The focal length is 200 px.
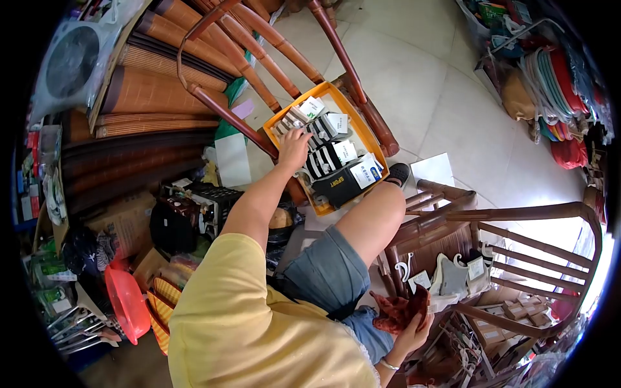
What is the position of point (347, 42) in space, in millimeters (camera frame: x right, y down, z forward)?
(173, -802, 871)

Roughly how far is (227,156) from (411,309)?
1.076 meters

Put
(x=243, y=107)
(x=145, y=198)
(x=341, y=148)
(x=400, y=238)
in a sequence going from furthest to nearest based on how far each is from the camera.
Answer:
(x=243, y=107)
(x=145, y=198)
(x=341, y=148)
(x=400, y=238)

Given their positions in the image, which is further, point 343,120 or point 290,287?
point 343,120

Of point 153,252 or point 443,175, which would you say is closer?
point 153,252

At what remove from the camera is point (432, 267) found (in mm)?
493

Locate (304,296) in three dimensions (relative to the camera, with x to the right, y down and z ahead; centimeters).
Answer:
(-2.7, 25.8, 41.9)

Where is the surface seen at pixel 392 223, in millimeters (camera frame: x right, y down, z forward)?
(184, 84, 445)

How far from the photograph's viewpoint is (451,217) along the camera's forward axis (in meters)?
0.428

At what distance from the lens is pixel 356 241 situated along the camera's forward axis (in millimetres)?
425

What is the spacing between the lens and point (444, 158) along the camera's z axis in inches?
32.50

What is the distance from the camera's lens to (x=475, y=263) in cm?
41.2

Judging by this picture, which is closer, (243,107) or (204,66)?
(204,66)

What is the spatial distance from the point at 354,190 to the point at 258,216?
310 millimetres

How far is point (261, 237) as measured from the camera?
0.312 meters

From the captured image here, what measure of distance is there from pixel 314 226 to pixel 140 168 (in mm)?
963

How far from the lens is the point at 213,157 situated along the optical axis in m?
1.031

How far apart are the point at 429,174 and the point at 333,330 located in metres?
0.844

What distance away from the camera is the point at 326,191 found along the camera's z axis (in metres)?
0.565

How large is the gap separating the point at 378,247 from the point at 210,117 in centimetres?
105.1

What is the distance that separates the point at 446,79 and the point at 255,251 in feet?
3.732

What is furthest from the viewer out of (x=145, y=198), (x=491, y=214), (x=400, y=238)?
(x=145, y=198)

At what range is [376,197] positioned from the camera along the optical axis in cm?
44.6
